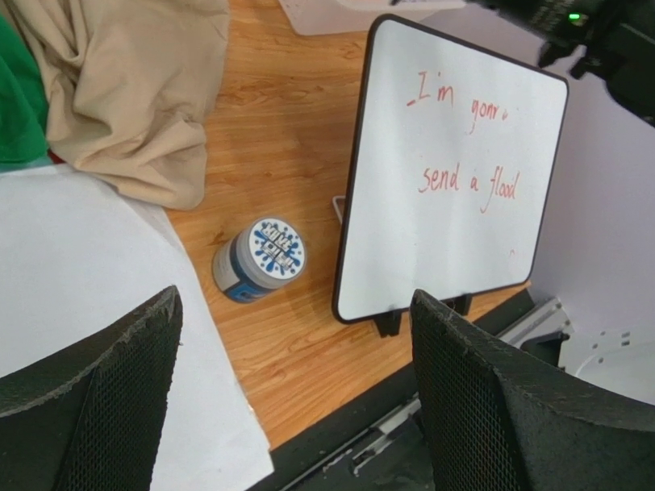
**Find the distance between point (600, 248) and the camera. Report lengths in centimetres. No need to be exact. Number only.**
82

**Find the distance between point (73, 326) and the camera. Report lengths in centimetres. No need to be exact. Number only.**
38

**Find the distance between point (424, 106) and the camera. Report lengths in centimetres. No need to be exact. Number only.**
54

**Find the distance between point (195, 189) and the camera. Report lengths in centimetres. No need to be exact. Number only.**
51

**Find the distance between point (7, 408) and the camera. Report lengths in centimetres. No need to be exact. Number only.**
7

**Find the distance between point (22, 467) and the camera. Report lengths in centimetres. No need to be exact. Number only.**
6

